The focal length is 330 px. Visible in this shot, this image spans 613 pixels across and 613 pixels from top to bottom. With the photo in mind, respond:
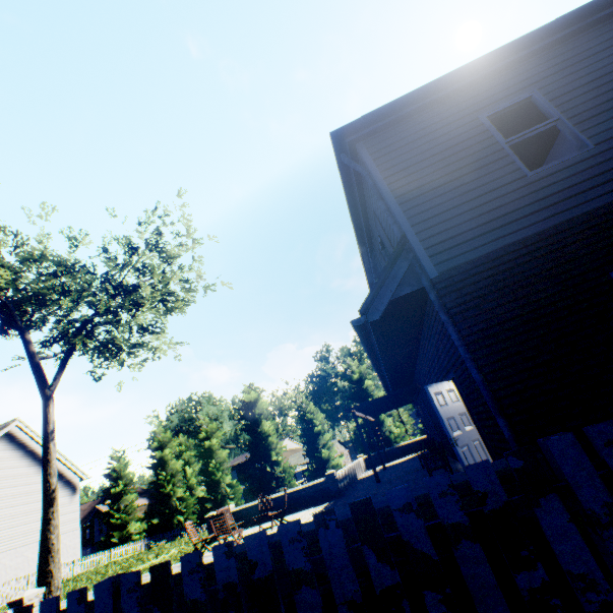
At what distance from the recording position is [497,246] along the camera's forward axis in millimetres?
5084

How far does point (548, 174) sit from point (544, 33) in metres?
2.69

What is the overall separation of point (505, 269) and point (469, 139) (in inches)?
103

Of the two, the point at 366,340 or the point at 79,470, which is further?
the point at 79,470

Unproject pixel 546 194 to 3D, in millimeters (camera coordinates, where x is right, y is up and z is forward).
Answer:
(3757, 1744, 5156)

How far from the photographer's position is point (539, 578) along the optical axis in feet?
4.63

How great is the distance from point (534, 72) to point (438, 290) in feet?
15.0

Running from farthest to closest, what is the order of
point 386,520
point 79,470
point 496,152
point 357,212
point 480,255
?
1. point 79,470
2. point 357,212
3. point 496,152
4. point 480,255
5. point 386,520

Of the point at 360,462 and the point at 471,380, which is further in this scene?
the point at 360,462

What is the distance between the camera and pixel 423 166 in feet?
19.5

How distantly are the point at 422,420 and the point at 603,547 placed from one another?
21302 mm

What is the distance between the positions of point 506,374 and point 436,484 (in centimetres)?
349

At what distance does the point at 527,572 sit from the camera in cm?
143

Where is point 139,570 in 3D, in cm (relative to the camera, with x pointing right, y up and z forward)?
(-98, -156, 188)

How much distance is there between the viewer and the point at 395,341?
7983 mm

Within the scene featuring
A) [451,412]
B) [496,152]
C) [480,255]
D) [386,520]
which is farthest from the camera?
[451,412]

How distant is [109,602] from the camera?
6.08 feet

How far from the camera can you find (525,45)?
19.1 ft

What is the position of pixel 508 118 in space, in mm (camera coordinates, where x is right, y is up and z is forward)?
(4409, 4088, 7201)

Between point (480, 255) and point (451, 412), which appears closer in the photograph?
point (480, 255)

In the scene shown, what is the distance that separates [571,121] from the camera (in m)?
5.47

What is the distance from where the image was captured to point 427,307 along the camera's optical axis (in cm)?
631

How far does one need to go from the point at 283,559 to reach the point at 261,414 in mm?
28883
